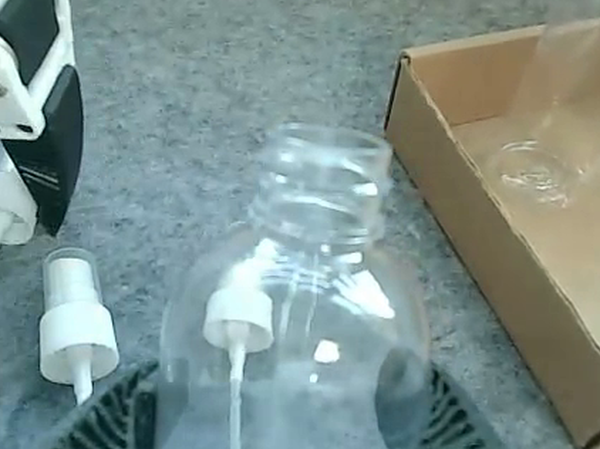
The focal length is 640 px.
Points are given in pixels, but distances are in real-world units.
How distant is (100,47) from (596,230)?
235 millimetres

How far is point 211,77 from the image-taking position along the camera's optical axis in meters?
0.30

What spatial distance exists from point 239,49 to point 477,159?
0.13 m

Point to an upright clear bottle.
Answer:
(322, 211)

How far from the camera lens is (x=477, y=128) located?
0.28m

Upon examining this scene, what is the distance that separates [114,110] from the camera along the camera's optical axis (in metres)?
0.28

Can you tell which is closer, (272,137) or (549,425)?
(549,425)

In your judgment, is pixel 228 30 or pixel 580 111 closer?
pixel 580 111

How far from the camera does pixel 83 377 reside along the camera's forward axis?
0.19 metres

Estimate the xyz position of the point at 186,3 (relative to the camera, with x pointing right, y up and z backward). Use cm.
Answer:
(-5.9, 11.6, -33.8)

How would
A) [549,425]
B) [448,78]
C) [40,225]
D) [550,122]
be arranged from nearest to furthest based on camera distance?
[549,425]
[40,225]
[448,78]
[550,122]

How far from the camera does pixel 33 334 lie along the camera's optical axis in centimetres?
20.5

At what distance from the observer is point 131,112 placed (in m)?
0.28

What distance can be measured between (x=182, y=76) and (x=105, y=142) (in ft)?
0.18

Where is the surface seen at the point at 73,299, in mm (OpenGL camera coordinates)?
(-71, -23, -197)

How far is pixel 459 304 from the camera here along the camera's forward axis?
225 millimetres

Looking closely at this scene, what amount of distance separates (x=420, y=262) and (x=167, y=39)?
17.2 centimetres

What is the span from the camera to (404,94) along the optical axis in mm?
250
